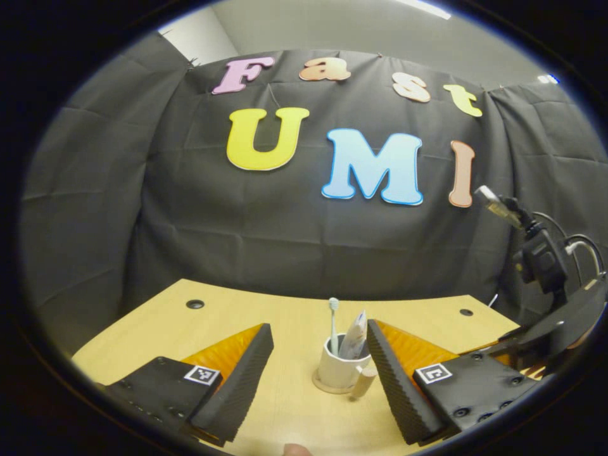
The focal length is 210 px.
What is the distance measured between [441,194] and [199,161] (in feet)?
3.610

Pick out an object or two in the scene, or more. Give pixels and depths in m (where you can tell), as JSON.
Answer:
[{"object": "desktop", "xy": [295, 323], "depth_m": 0.501}, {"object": "round coaster", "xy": [327, 385], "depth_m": 0.271}, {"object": "toothpaste", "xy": [355, 342], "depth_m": 0.264}, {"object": "toothbrush", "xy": [333, 326]}]

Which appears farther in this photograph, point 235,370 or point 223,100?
point 223,100

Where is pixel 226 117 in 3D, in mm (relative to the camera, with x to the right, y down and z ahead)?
(-381, -596, 782)

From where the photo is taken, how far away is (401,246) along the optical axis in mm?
763

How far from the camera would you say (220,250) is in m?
0.810

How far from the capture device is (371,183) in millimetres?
762

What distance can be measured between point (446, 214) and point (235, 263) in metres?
0.952

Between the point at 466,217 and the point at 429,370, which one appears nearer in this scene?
the point at 429,370

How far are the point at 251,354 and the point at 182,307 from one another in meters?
0.528

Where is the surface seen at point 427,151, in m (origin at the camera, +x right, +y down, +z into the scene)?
(0.542, -0.397, 0.719)

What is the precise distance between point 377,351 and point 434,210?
83.9 centimetres

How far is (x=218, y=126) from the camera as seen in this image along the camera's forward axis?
78.8 cm

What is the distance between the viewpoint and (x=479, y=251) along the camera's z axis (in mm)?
733

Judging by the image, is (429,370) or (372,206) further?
(372,206)

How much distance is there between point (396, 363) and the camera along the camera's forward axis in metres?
0.073

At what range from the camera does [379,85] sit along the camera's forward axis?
708mm

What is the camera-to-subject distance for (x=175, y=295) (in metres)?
0.524
